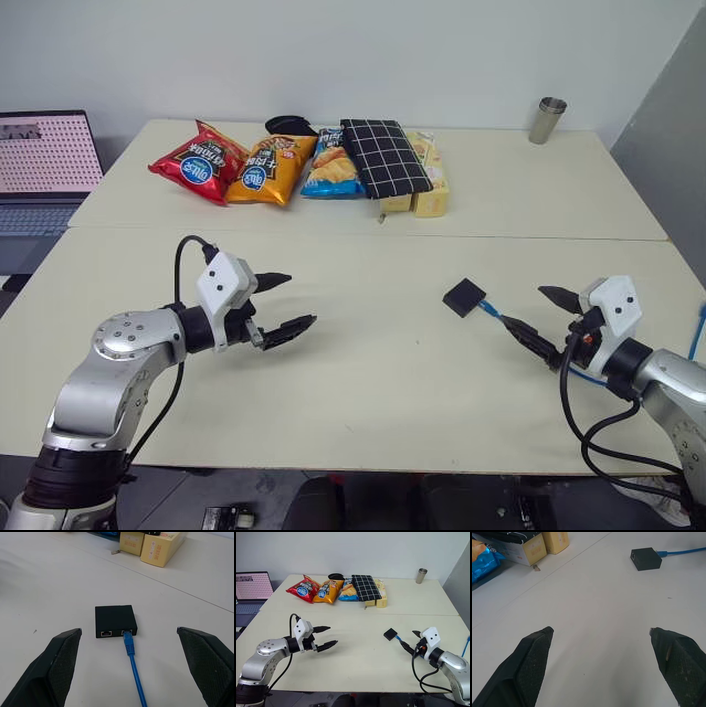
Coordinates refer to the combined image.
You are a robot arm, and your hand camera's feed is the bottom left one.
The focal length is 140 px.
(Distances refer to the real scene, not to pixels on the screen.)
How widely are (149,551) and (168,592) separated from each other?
11.3 cm

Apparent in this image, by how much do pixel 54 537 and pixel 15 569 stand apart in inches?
7.32

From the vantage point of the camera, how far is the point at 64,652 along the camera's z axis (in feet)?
0.234

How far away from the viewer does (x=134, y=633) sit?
0.663 feet

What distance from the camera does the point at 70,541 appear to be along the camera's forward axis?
41.0 cm

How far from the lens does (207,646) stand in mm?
70

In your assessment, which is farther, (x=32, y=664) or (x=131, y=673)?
(x=131, y=673)

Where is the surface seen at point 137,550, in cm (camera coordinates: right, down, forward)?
(5.9, -17.4, 36.1)

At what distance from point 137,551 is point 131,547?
0.019 metres

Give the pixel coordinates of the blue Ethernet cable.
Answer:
(132, 665)

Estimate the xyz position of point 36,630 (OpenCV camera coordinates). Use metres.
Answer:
(-0.112, 0.016, 0.203)

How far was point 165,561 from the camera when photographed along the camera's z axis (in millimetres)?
333

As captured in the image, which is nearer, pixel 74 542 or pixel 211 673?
pixel 211 673

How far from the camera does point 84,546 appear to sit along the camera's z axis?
1.305ft

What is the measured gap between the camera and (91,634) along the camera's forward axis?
20.4 centimetres

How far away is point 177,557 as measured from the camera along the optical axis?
1.260 feet

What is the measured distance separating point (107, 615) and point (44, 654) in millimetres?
145
